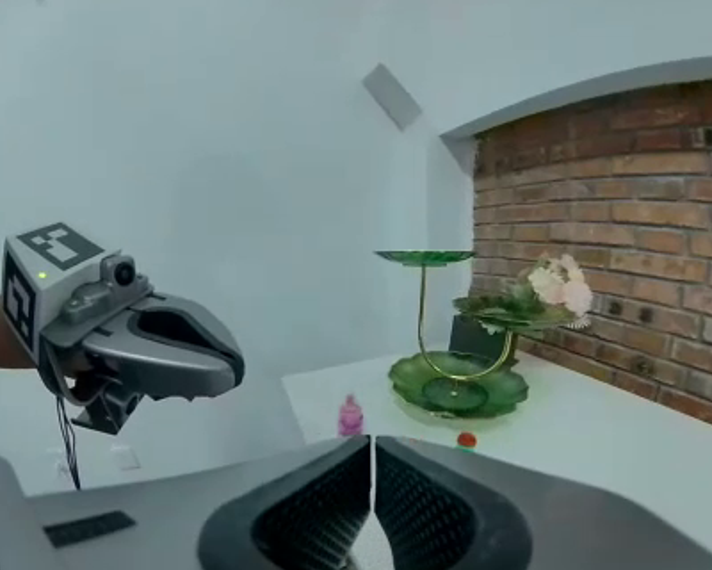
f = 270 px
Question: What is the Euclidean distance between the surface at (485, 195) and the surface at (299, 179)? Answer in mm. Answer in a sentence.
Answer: The segment joining the surface at (485, 195) and the surface at (299, 179) has a length of 620 mm.

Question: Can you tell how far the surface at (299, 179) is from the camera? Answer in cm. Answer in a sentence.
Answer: The distance from the camera to the surface at (299, 179) is 81 cm.

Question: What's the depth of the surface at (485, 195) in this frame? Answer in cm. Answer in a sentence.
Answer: Relative to the camera, the surface at (485, 195) sits at a depth of 85 cm.

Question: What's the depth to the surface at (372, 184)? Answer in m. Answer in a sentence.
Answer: From the lens, the surface at (372, 184) is about 0.89 m away.

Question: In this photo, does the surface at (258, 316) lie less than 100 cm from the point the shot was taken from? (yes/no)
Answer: Yes.

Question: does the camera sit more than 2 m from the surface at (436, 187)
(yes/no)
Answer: No.

